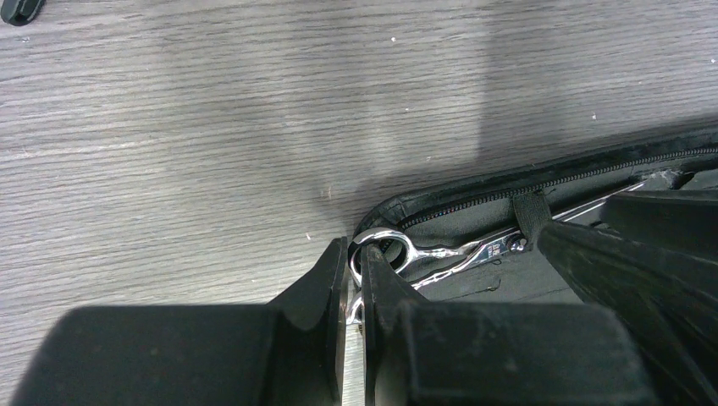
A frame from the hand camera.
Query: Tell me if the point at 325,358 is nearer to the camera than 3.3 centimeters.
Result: no
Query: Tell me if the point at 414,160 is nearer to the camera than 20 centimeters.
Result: yes
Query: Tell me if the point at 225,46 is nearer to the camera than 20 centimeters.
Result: yes
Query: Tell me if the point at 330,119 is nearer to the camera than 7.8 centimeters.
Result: no
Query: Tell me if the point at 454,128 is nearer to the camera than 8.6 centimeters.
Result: no
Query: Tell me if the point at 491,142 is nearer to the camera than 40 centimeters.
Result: yes
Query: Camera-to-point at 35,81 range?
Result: approx. 11.2 centimeters
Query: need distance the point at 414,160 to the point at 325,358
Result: approx. 9.9 centimeters
